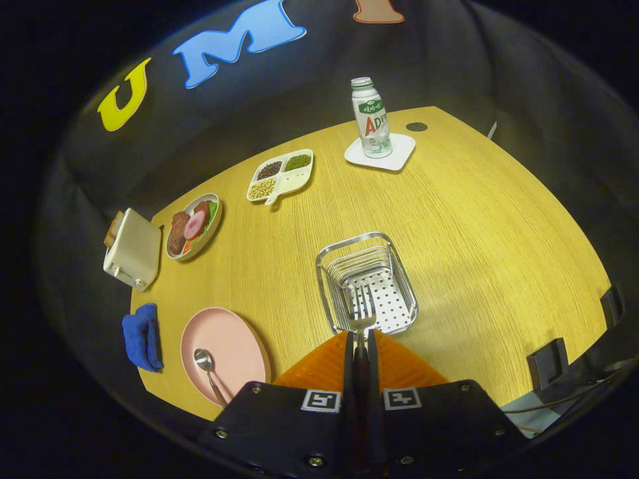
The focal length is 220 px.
Depth check: which is nearer the camera, pixel x=239, y=198 or pixel x=430, y=285? pixel x=430, y=285
How far away does pixel x=345, y=316 sit from the point where this was shot? 24.0 centimeters
what is distance of pixel x=312, y=316 to the camera 27.0 centimeters
Based on this photo, what's the distance between pixel x=508, y=370 and pixel x=268, y=126? 78.3 centimeters
What distance is pixel x=268, y=126 from the camera at? 54.9 centimeters
dist pixel x=256, y=304 to pixel x=430, y=285? 25.0 centimeters
How far is pixel x=508, y=370 from me, looking through this camera? 13.2 centimeters
How much distance separates the camera from pixel x=256, y=304? 31.1 centimeters
